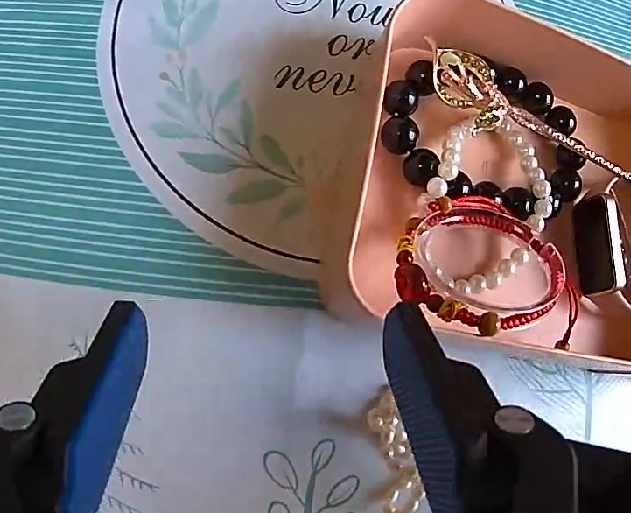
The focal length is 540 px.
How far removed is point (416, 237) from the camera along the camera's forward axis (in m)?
0.19

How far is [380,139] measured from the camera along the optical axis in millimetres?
210

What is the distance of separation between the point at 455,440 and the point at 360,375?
122mm

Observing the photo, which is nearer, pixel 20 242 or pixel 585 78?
pixel 20 242

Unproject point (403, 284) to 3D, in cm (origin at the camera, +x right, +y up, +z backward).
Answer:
(2.9, -0.9, -17.5)

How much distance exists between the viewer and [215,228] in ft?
0.65

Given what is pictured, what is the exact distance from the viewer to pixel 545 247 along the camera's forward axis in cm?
19.1

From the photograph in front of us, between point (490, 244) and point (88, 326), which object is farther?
point (490, 244)

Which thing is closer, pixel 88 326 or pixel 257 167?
pixel 88 326

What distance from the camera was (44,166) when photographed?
0.611 ft

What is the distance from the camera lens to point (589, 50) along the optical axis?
0.642ft

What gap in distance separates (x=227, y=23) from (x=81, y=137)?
78 millimetres

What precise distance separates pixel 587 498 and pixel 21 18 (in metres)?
0.25

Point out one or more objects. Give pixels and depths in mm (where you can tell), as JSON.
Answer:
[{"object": "red cord bracelet", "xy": [480, 212]}, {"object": "watch", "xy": [603, 248], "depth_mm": 209}, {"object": "gold hairpin", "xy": [462, 87], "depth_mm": 205}, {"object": "loose pearl strand", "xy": [389, 453]}, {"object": "black bead bracelet", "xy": [396, 134]}, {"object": "pearl bracelet", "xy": [508, 266]}]

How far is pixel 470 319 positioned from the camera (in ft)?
0.53

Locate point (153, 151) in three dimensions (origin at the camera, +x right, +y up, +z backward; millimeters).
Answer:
(-62, 39, -196)

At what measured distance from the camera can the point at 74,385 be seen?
86mm
